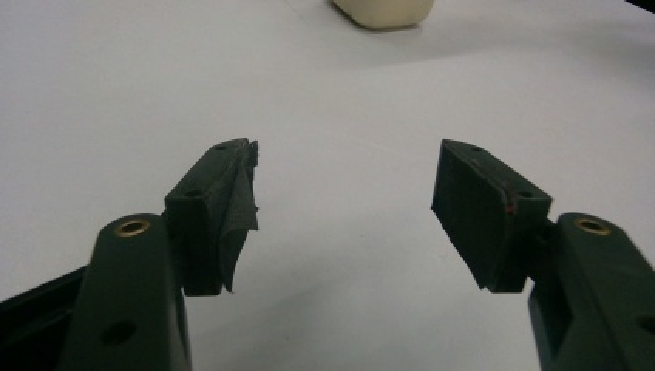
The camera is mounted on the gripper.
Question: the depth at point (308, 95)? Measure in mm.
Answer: Roughly 218mm.

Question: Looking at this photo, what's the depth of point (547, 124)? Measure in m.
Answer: About 0.24m.

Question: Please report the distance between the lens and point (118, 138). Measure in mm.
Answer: Approximately 167mm.

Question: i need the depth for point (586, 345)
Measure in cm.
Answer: 5cm or so.

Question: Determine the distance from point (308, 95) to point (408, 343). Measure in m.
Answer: Looks like 0.16m.

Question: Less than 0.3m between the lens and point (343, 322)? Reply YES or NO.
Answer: YES.

